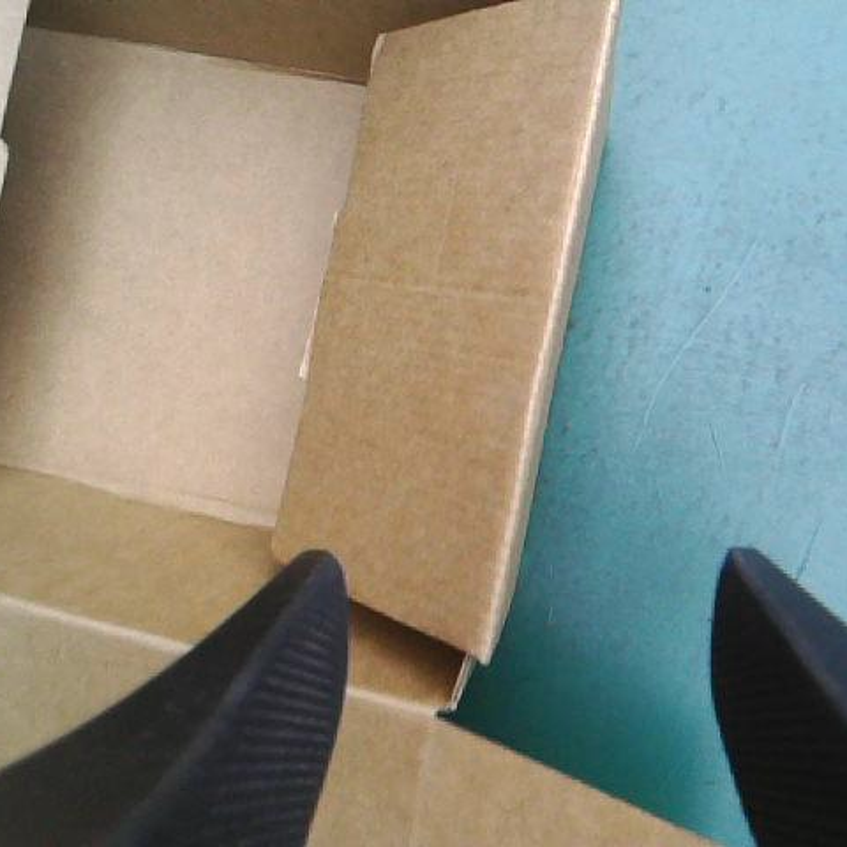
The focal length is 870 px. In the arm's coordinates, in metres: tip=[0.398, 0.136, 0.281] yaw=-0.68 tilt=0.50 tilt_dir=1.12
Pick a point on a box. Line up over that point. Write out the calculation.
Box: pixel (149, 454)
Going straight down, the gripper lands at: (583, 538)
Error right in the picture ≈ -0.166 m
Error up in the picture ≈ 0.029 m
Picture right, in the arm's axes = (cos(yaw), sin(yaw)) = (cos(-0.68), sin(-0.68)) = (0.778, -0.629)
Picture up, in the arm's axes = (-sin(yaw), cos(yaw)) = (0.629, 0.778)
Move = error right * picture right + error up * picture up = -0.166 * (0.778, -0.629) + 0.029 * (0.629, 0.778) = (-0.111, 0.127) m
Goal = tip + move = (0.398, 0.136) + (-0.111, 0.127) = (0.287, 0.263) m
Distance to move = sqrt((-0.111)^2 + 0.127^2) = 0.169 m
Lined up before the move (within 0.02 m)? 0.169 >= 0.02, so no
